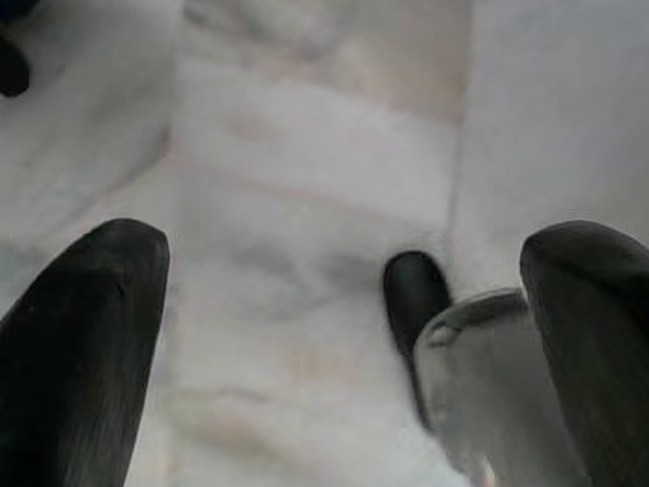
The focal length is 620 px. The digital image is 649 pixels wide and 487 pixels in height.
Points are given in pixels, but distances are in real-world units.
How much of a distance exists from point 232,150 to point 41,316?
59.7cm

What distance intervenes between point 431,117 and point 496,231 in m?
0.135

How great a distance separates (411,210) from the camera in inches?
25.26

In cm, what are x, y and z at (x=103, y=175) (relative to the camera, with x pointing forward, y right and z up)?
(65.7, -23.8, 7.4)

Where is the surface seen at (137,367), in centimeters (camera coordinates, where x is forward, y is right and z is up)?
(8.2, -2.5, -1.6)

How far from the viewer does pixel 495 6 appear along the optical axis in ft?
2.090

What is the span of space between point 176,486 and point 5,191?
14.46 inches

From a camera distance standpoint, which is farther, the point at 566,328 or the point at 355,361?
the point at 355,361

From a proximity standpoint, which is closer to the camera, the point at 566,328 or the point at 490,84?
the point at 566,328

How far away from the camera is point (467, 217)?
0.640 m

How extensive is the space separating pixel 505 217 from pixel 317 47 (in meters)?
0.264

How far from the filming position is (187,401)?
0.655 m

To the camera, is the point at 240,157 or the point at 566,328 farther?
the point at 240,157

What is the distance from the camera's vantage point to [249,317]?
0.651m

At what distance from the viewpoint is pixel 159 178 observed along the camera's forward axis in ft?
2.144

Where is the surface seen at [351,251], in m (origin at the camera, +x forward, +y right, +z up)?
(0.645, 0.028, -0.007)

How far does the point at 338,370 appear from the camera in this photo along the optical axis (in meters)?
0.648

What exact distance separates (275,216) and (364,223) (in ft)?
0.307

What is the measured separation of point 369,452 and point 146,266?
1.985 feet

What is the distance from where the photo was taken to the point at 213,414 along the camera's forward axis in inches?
25.77

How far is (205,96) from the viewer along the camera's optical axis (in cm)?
65.0
